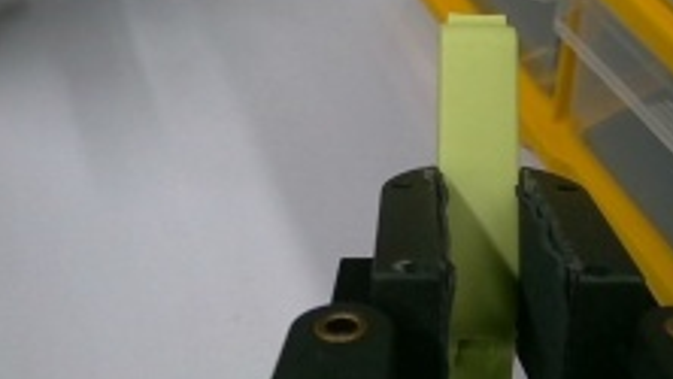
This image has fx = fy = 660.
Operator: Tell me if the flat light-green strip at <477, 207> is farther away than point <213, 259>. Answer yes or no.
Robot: No.
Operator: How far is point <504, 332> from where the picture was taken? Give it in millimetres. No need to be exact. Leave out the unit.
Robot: 87
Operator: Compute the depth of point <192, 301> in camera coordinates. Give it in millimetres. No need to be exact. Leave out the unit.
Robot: 297
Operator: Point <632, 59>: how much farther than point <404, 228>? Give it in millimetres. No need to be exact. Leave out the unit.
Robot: 120
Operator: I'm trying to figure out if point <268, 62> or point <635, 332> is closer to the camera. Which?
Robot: point <635, 332>
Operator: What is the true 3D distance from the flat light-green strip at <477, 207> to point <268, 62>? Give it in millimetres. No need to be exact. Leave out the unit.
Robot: 293
